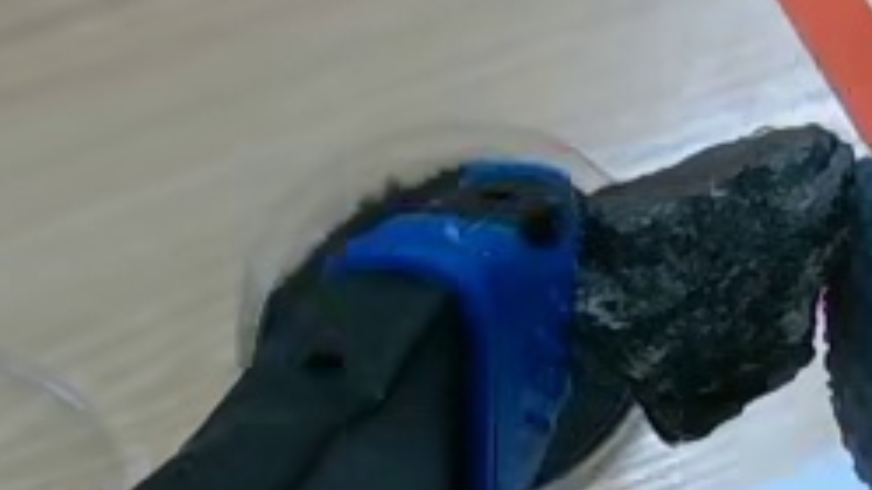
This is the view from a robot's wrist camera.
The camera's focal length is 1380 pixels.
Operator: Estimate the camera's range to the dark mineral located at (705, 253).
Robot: 0.131 metres
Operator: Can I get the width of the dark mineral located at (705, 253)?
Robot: 0.023 metres
